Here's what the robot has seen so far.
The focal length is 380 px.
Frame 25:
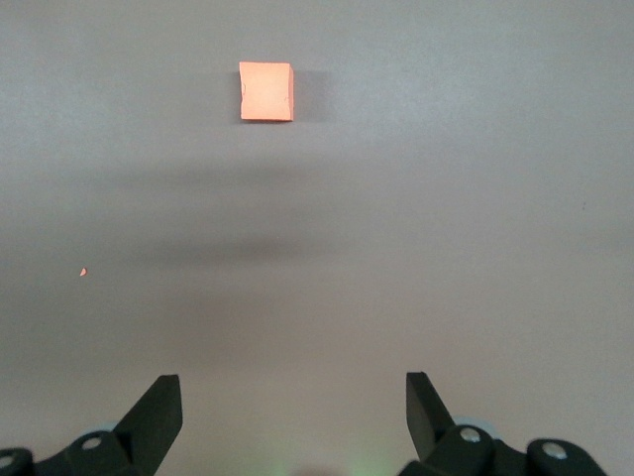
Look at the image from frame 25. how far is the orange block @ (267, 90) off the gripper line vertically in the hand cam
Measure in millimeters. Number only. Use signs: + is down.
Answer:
-201
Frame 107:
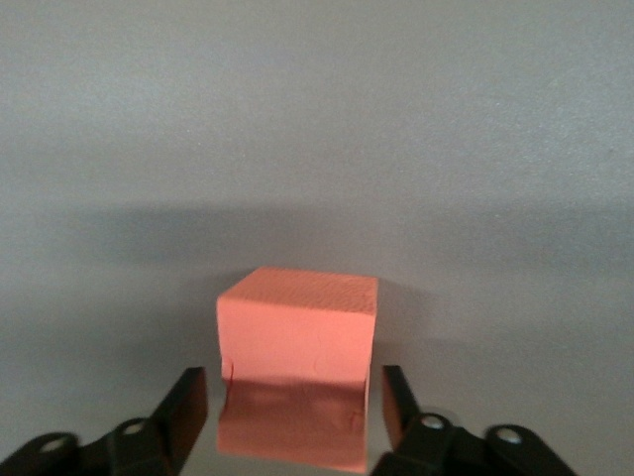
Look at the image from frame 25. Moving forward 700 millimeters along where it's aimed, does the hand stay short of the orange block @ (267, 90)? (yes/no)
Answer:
no
